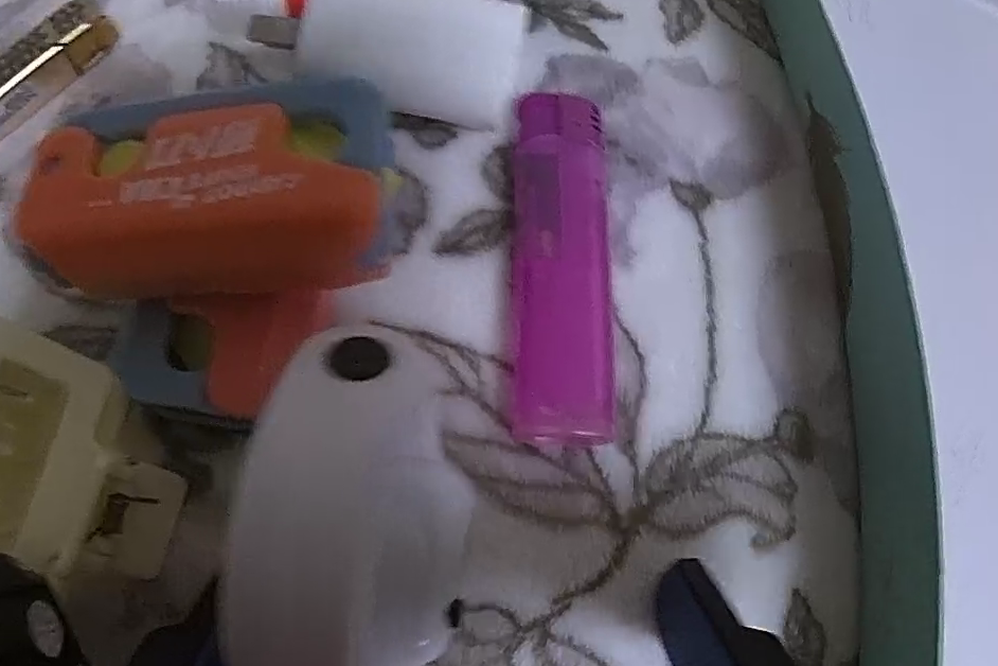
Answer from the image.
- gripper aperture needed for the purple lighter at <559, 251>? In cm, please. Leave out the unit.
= 2.0
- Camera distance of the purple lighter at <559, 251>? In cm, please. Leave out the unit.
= 12.8
